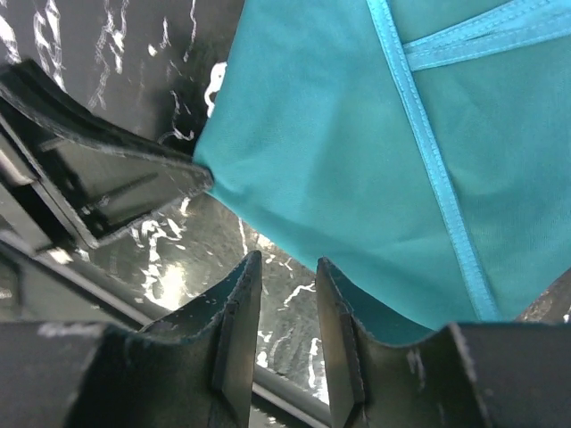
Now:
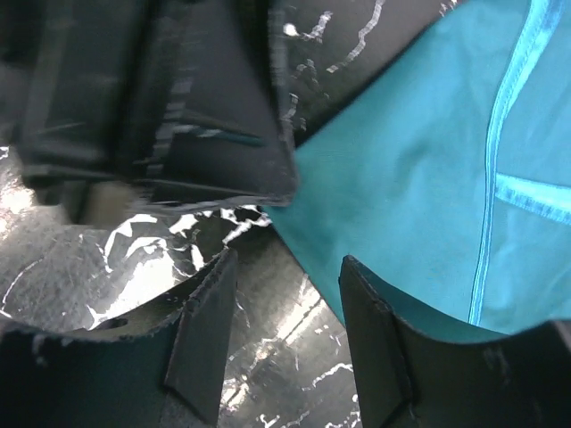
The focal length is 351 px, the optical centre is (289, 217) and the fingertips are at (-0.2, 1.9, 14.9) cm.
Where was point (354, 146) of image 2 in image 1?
[233, 113]
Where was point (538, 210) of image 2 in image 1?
[483, 51]
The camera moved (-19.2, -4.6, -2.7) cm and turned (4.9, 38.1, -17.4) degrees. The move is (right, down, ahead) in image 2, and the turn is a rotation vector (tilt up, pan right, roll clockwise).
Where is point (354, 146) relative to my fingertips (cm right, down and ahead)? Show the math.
Match in image 1: (233, 113)
Lens distortion: small
Without the rotation = (233, 113) rotated by (-4.9, -38.1, 17.4) degrees = (-25, 52)
Disparity in x = -25 - 354 = -379 px
Pixels from centre = -25 - 289 = -314 px
Depth = (focal length * move right - pixels from centre * move ahead) / disparity = (351 * (-19.2) - (-314) * (-2.7)) / (-379) = (-6739.2 - 847.8) / (-379) = -7587 / (-379) = 20.0 cm
Right of the camera = (x - centre x) * depth / focal length = (354 - 289) * 20.0 / 351 = 3.7 cm
Down from the camera = (y - centre y) * depth / focal length = (146 - 217) * 20.0 / 351 = -4.0 cm
Offset = (right, down, depth) - fingertips = (3.7, -4.0, 20.0) - (-0.2, 1.9, 14.9) = (3.9, -5.9, 5.1) cm
Would closing now pinch that exact spot? no
